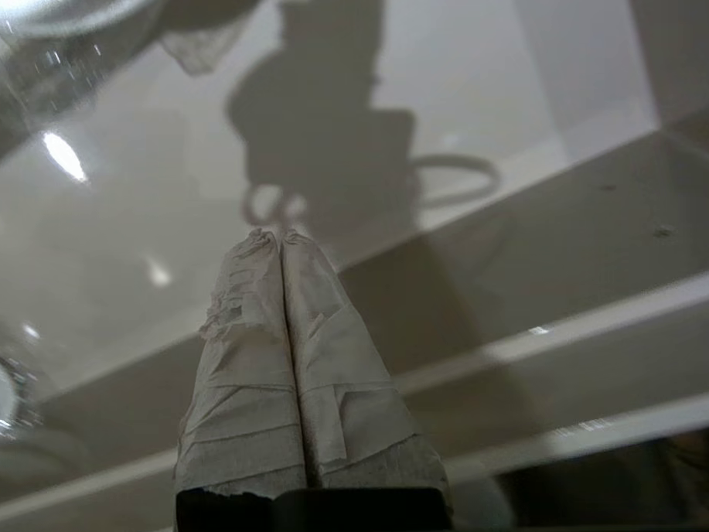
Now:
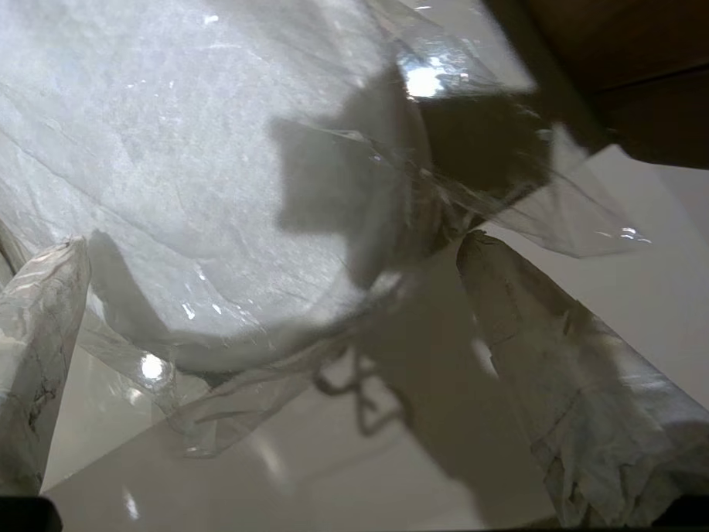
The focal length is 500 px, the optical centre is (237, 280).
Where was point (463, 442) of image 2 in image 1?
[319, 206]
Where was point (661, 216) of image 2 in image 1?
out of view
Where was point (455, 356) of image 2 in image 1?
[318, 121]
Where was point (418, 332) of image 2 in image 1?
[286, 94]
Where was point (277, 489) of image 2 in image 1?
[155, 254]
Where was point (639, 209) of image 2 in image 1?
out of view
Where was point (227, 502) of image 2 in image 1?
[109, 268]
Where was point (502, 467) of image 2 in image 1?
[349, 228]
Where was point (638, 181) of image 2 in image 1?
out of view
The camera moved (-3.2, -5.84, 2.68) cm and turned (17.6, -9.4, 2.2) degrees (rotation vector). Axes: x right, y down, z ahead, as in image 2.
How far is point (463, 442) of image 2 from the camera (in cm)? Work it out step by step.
Match in image 1: (319, 206)
Lens distortion: small
Without the rotation = (319, 206) rotated by (-17.6, 9.4, -2.2) degrees = (407, 356)
Disparity in y = 356 − 442 = -86 px
Pixels from centre = 356 − 280 = 76 px
Depth = (focal length × move down − pixels from centre × move ahead) ÷ disparity = (500 × (-5.84) − 76 × 2.68) ÷ (-86) = (-2920 − 203.68) ÷ (-86) = -3123.68 ÷ (-86) = 36.3 cm
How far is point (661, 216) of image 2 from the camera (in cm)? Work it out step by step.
Match in image 1: out of view, so can't triangulate
Depth by eye ≈ 28.4 cm
